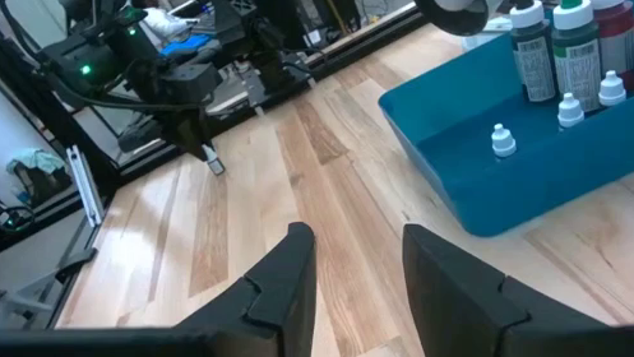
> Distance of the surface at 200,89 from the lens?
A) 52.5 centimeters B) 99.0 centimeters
A
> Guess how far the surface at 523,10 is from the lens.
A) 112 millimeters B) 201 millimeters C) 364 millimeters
C
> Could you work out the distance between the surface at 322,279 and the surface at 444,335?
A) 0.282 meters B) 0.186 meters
A
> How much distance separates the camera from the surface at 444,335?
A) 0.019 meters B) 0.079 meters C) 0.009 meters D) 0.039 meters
B
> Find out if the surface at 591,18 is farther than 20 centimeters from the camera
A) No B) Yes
B
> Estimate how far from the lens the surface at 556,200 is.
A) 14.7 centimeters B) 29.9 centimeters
B
